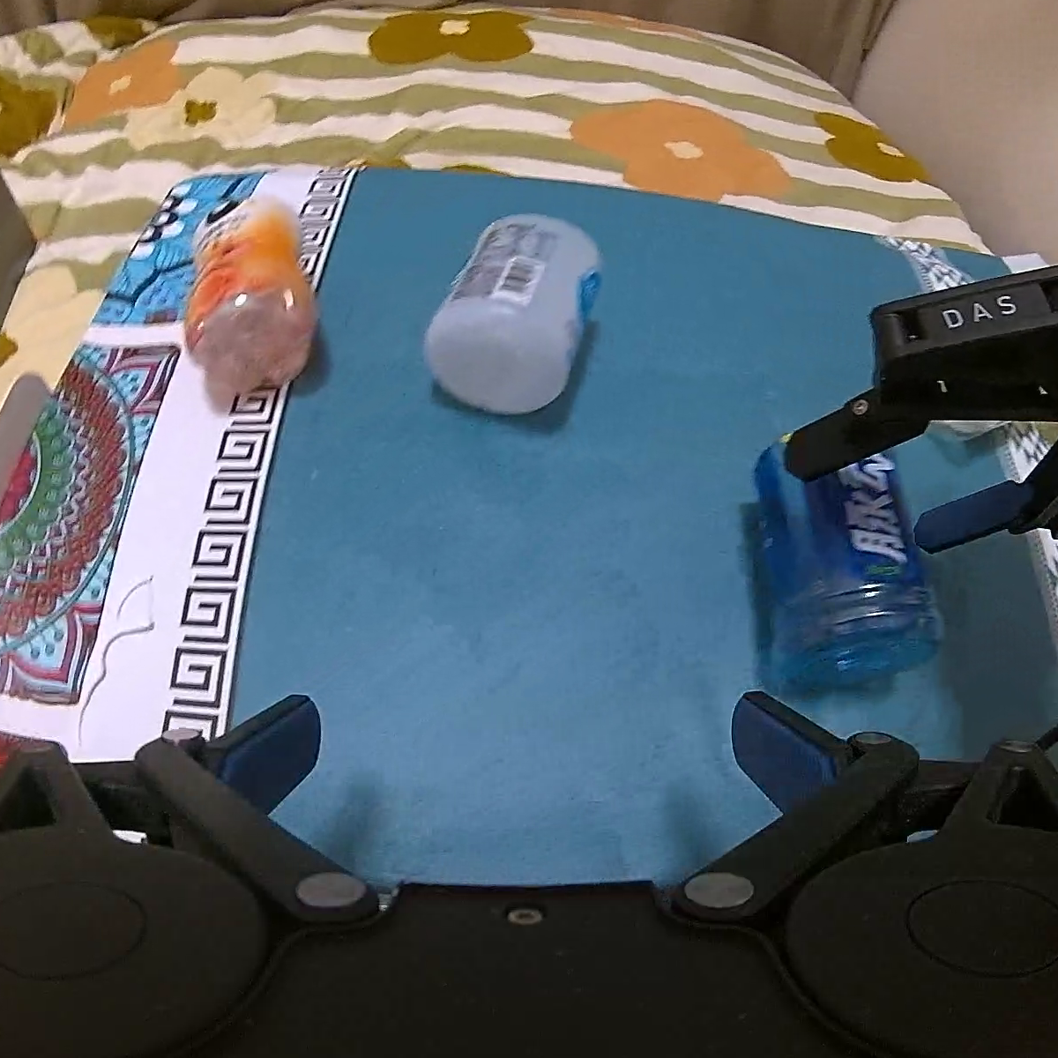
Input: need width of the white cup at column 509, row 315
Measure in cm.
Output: 5.6 cm
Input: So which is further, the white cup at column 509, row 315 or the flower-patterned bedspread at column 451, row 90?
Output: the flower-patterned bedspread
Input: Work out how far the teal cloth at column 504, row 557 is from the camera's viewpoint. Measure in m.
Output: 0.257 m
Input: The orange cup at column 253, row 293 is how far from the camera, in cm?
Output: 23.4 cm
